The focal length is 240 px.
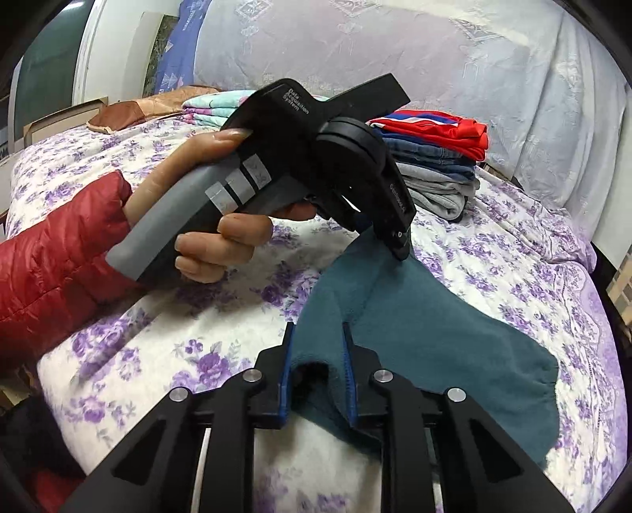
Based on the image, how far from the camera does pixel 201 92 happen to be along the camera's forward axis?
70.6 cm

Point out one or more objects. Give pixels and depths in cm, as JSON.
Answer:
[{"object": "teal fleece pants", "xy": [427, 336], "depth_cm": 14.8}]

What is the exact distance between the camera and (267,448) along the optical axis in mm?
93

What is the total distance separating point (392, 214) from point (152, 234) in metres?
0.14

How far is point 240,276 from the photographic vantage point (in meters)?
0.18

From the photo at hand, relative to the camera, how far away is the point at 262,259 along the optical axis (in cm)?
20.8

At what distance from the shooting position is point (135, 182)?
236 mm

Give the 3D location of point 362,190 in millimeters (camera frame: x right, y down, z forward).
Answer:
(25, -43, 129)

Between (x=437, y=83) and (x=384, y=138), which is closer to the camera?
(x=384, y=138)

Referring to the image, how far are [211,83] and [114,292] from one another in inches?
48.58

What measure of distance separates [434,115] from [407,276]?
429 millimetres

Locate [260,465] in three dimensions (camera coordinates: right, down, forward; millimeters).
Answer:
(-27, 94, 85)

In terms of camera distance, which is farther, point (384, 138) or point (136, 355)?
point (384, 138)

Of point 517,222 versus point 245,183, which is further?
point 517,222

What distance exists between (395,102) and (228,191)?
12.4 cm

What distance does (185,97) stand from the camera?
647mm

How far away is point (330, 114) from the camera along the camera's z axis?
0.10m

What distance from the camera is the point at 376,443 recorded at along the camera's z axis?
10.5 cm
